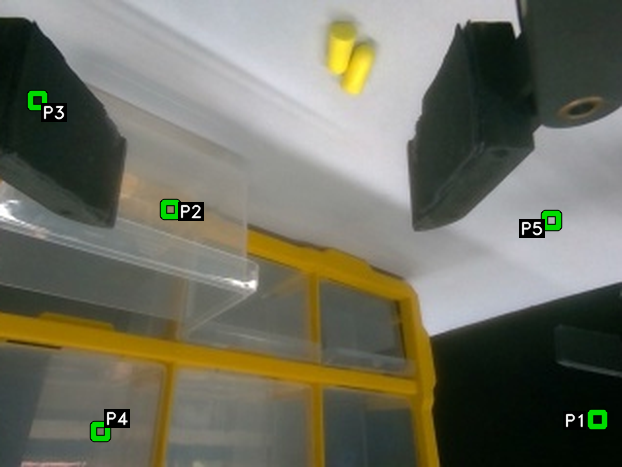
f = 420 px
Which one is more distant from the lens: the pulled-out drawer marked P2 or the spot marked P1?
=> spot marked P1
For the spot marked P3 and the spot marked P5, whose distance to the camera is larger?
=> spot marked P5
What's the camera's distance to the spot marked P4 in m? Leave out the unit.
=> 0.229
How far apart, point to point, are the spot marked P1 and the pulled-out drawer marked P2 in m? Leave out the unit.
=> 0.511
